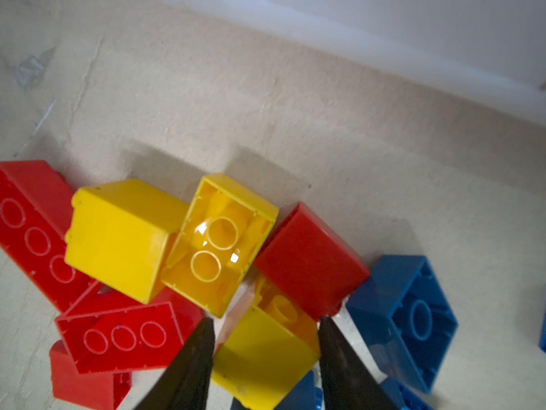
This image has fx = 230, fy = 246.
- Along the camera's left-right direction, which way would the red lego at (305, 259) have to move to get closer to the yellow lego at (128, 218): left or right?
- left
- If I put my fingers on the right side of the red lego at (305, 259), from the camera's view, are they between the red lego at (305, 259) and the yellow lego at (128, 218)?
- no
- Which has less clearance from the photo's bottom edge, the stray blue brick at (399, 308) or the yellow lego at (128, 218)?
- the stray blue brick
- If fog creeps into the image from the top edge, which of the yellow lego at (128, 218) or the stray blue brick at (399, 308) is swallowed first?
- the yellow lego
